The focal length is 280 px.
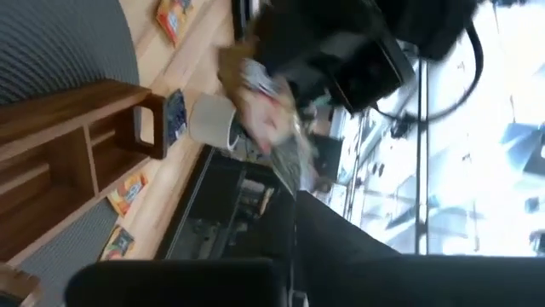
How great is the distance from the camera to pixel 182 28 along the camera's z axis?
1.271ft

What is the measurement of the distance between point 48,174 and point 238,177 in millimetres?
2231

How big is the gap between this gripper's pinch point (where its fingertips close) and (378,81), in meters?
0.14

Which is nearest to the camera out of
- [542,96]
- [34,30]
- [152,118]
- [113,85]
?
[34,30]

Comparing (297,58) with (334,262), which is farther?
(297,58)

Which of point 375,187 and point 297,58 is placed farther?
point 375,187

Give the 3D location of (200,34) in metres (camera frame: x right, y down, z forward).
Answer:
(-0.114, -0.197, 0.449)

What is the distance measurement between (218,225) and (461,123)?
2.64 metres

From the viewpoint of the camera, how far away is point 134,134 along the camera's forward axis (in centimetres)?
28.5

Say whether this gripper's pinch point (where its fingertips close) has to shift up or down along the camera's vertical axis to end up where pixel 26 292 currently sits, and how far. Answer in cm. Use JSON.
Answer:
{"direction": "down", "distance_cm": 5.6}

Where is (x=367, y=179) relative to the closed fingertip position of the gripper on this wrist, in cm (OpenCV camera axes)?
(116.2, 27.0, 323.3)

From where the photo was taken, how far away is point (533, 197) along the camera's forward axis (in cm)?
226.5

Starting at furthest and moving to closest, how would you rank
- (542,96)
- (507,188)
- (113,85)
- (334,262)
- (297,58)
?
(542,96) → (507,188) → (113,85) → (297,58) → (334,262)

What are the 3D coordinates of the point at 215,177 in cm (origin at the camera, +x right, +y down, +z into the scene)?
(-48.0, 19.5, 243.4)

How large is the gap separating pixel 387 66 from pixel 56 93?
0.26 metres

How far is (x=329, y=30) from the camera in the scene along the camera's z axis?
0.508 ft

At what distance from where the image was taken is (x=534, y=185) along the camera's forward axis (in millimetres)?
2292

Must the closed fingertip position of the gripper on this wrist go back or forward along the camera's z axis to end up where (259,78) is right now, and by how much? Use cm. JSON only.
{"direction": "forward", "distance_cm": 3.3}

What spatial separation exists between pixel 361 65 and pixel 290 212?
6.48 inches

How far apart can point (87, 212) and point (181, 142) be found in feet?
0.70

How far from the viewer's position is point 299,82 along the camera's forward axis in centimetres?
19.3

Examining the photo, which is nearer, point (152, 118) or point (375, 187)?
point (152, 118)

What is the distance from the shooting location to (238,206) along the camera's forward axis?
9.024 feet

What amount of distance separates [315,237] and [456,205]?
3.12m

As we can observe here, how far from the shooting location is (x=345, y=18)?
157 mm

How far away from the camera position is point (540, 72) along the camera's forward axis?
8.484ft

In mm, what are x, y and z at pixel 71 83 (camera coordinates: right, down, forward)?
(-169, -62, 234)
